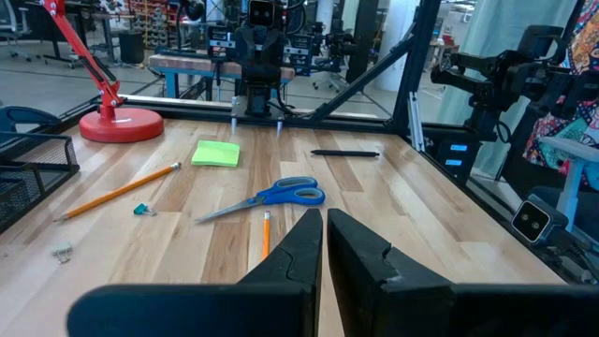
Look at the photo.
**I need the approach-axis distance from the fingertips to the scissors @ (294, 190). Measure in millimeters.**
316

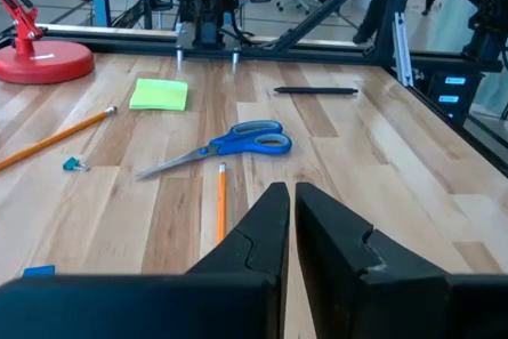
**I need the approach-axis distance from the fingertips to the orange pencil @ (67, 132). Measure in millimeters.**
311

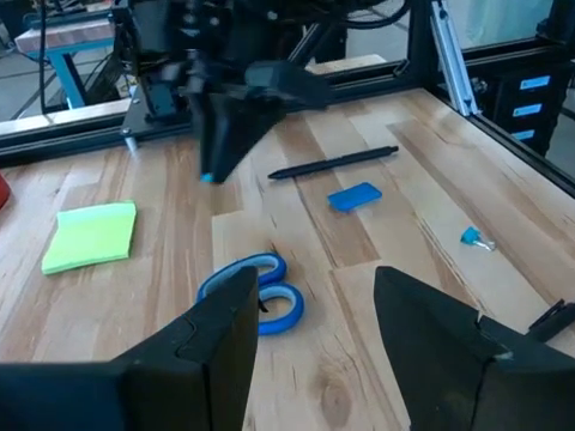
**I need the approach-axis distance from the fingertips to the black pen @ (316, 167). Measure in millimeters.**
316

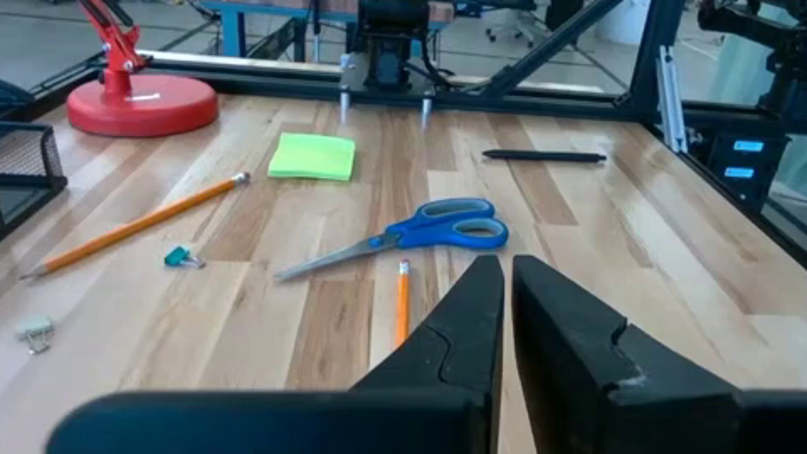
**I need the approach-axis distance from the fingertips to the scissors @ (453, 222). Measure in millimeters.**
316

